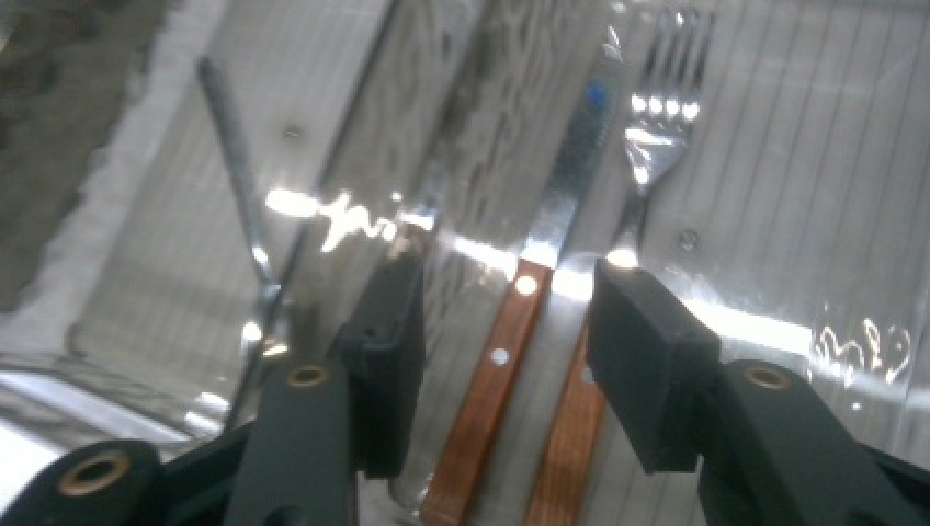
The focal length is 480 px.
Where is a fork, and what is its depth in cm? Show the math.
Location: (667, 93)
Endpoints: (627, 132), (687, 143)
Size in the image = sqrt((687 - 627)^2 + (143 - 132)^2) = 61 px
Actual size ≈ 2.4 cm
Depth = focal length * actual size / size in the image = 480 * 2.4 / 61 = 18.9 cm
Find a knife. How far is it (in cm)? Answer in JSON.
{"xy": [466, 452], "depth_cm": 16.7}
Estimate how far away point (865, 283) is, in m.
0.161
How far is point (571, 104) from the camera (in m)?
0.201
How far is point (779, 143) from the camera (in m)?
0.180
